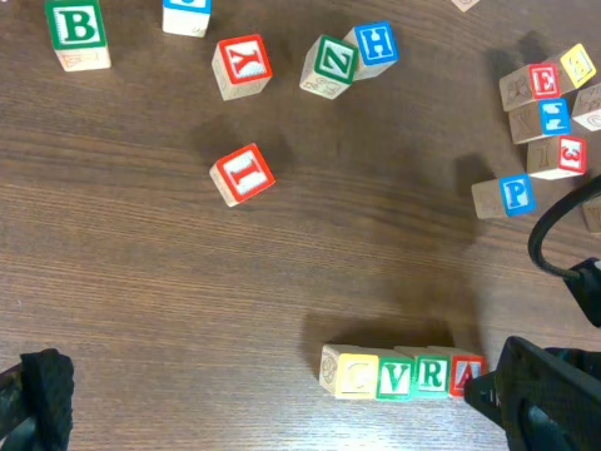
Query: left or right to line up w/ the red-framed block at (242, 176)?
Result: Left
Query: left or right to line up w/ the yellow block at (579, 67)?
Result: Right
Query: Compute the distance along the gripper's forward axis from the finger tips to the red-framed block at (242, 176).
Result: 18.0 centimeters
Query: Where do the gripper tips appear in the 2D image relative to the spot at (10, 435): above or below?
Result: Above
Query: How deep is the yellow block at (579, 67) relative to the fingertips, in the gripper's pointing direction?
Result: 30.8 centimeters
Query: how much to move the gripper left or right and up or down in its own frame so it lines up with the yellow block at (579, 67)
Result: 26.9 centimeters to the right; 4.3 centimeters up
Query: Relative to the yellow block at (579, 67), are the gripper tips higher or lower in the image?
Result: Lower
